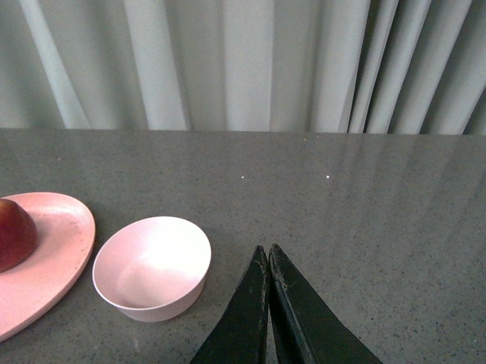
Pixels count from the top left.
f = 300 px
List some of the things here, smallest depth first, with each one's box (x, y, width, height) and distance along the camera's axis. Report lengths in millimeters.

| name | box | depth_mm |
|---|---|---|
| red apple | [0, 199, 38, 73] | 350 |
| pink bowl | [93, 217, 118, 105] | 356 |
| pink oval plate | [0, 193, 95, 149] | 410 |
| white curtain | [0, 0, 486, 134] | 562 |

